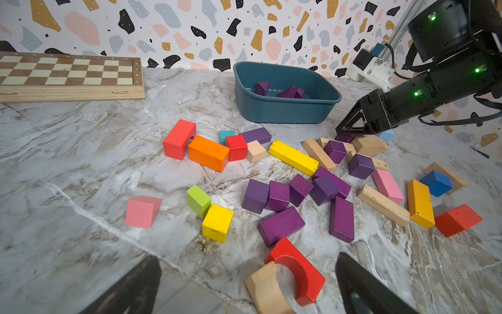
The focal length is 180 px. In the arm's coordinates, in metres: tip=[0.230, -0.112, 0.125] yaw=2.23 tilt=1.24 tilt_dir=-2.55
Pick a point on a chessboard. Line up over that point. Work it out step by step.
Chessboard: pixel (67, 74)
Going straight down, the gripper lands at: (226, 300)
Offset right in the picture ≈ -0.305 m
Offset up in the picture ≈ 0.287 m
Picture right, in the arm's axes = (cos(yaw), sin(yaw)) = (cos(2.23), sin(2.23)) = (-0.612, 0.790)
Picture up, in the arm's axes = (-sin(yaw), cos(yaw)) = (-0.790, -0.612)
Move = offset right × picture right + offset up × picture up = -0.305 × (-0.612, 0.790) + 0.287 × (-0.790, -0.612) = (-0.040, -0.417) m
Goal = tip + move = (0.230, -0.112) + (-0.040, -0.417) = (0.190, -0.529) m
Distance to move = √((-0.040)² + (-0.417)²) = 0.419 m
Lined up before moving (within 0.02 m)? 0.419 ≥ 0.02, so no
